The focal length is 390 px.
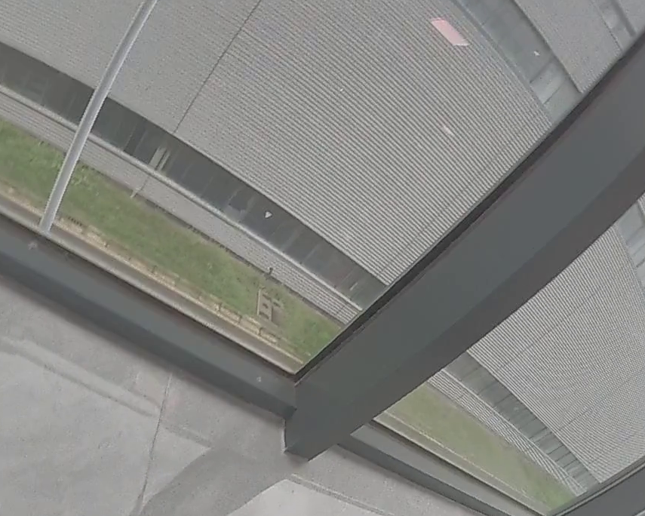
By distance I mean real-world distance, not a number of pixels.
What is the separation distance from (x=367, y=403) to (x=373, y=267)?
23.6 cm

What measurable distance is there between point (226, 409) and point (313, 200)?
1.333ft

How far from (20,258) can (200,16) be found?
46.6cm

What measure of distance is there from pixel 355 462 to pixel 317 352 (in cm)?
29.2

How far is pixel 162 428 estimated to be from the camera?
53.9cm

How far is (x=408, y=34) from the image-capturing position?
0.540m

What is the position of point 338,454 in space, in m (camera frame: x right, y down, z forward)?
(0.050, 0.432, 0.811)

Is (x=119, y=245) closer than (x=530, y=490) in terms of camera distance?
Yes

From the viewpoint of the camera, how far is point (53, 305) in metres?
0.558

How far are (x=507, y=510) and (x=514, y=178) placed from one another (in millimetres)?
1122

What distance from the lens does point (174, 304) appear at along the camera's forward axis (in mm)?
698

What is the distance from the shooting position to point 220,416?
650 millimetres

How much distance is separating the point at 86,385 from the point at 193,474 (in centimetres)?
22.0

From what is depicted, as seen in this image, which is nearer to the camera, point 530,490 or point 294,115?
point 294,115

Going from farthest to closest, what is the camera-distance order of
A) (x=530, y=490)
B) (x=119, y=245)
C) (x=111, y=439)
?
1. (x=530, y=490)
2. (x=119, y=245)
3. (x=111, y=439)

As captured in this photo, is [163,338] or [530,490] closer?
[163,338]

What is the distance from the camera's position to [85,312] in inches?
22.94

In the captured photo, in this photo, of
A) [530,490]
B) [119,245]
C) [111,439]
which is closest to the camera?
[111,439]

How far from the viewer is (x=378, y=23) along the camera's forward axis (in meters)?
0.528

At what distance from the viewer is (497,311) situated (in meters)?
0.571

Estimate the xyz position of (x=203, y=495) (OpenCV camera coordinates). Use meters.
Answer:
(-0.169, 0.356, 0.497)

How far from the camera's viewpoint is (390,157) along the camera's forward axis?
0.626 metres

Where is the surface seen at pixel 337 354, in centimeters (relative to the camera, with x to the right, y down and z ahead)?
(3.3, 18.5, 75.1)
